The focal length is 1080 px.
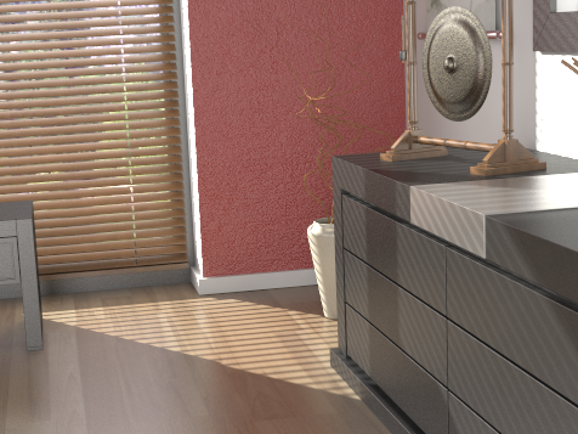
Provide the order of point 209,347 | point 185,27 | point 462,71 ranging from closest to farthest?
point 462,71, point 209,347, point 185,27

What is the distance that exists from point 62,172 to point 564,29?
203cm

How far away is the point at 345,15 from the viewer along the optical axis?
3970mm

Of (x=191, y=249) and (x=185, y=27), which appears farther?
(x=191, y=249)

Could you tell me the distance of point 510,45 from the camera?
2.48 meters

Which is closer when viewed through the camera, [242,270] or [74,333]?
[74,333]

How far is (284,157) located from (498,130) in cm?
96

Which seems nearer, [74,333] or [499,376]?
[499,376]

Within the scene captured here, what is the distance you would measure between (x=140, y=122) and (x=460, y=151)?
1.51 m

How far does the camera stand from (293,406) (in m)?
2.79

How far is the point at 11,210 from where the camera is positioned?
11.3ft

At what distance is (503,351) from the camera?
1.96 m

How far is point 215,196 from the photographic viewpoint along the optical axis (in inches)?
156

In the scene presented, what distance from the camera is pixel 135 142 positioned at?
4.05 metres

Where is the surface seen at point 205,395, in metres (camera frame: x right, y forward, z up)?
(-0.22, 2.89, -0.48)

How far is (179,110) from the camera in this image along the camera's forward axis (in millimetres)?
4091

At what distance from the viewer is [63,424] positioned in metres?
2.70

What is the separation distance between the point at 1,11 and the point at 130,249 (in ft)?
3.32

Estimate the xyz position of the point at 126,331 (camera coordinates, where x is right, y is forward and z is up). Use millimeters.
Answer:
(-538, 3543, -379)

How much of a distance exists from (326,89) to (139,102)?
70 centimetres

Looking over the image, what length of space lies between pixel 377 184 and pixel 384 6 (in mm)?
1557

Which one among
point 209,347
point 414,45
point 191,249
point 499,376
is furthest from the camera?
point 191,249

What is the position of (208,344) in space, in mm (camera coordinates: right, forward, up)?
(-253, 3360, -399)
